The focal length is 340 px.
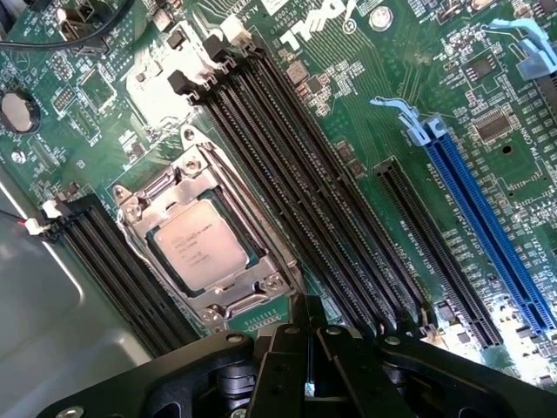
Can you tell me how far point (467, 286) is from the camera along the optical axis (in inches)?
5.51

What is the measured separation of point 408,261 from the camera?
0.15 m

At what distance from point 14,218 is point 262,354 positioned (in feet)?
0.59

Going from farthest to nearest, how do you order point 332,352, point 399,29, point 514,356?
point 514,356, point 399,29, point 332,352

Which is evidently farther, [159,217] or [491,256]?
[159,217]

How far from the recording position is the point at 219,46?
0.13 meters

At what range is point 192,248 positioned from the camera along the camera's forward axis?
0.17 metres

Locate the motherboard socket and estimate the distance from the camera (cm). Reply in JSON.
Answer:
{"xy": [139, 212], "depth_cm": 18.0}

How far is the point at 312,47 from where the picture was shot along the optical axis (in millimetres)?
135

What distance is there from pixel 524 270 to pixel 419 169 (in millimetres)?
55

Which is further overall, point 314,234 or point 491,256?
point 314,234

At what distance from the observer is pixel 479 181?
133mm

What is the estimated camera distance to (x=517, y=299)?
133 millimetres

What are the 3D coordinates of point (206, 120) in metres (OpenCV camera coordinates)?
(-0.033, -0.043, 0.158)

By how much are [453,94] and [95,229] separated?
19.0 cm

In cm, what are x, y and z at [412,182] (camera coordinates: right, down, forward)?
(5.5, -1.3, 14.1)

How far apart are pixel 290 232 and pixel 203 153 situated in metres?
0.05

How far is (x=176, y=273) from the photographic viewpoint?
18.9cm
